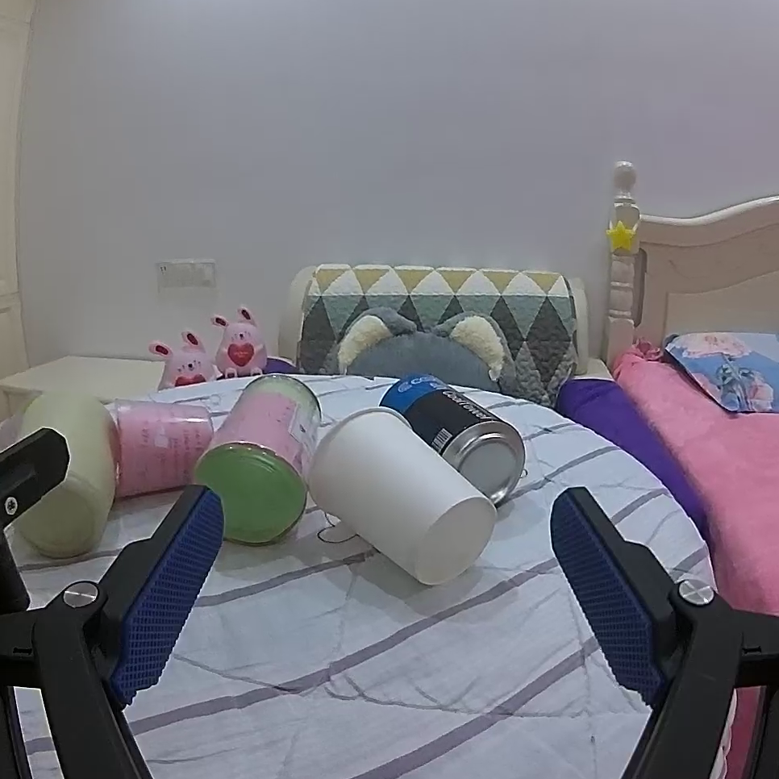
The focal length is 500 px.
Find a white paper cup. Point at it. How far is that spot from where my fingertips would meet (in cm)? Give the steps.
Where the fingertips would meet: pixel (388, 500), depth ≈ 12.9 cm
White paper cup: pixel (373, 474), depth ≈ 24.5 cm
Ahead = object depth − fingertip depth = 24.5 − 12.9 = 11.6 cm
Right of the fingertips ≈ -0.6 cm
Down from the fingertips ≈ 1.9 cm
Distance = √(ahead² + right² + down²) = √(11.6² + (-0.6)² + 1.9²) = 11.8 cm
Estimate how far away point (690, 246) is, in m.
1.101
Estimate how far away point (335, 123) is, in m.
1.260
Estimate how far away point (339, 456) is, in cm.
26.0
